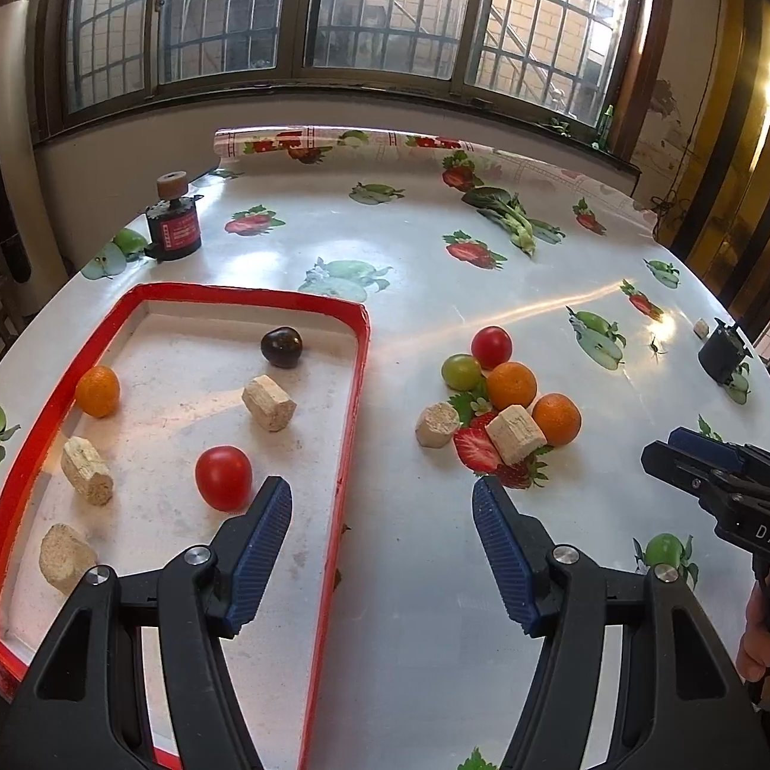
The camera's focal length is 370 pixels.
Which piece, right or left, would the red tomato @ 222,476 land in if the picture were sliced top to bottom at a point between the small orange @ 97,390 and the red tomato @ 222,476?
Right
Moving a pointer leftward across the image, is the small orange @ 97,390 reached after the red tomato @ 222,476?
Yes
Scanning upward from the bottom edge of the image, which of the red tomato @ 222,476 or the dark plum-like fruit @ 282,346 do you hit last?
The dark plum-like fruit
